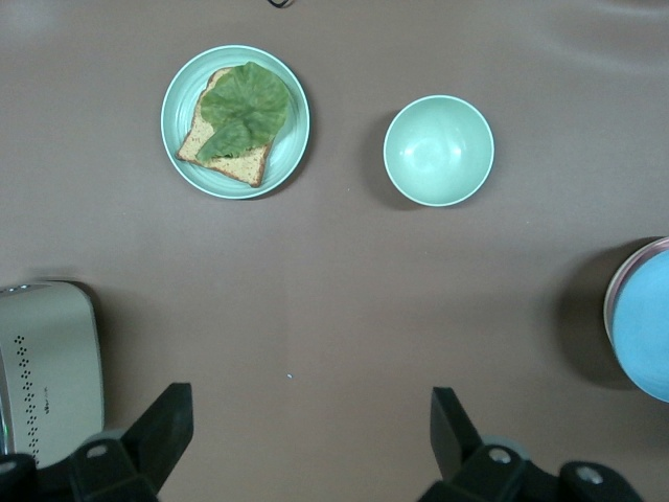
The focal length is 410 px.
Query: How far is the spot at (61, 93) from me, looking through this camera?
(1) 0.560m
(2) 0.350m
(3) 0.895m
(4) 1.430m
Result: (1) 0.560m
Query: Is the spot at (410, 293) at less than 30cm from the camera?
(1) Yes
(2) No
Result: (2) No
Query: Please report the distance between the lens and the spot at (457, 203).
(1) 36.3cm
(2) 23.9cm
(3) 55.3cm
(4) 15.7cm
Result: (3) 55.3cm
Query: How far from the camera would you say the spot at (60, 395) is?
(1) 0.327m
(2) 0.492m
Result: (2) 0.492m
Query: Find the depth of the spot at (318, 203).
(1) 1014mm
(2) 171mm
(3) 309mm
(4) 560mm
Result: (4) 560mm
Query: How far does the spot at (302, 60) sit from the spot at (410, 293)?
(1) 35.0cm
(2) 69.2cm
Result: (1) 35.0cm
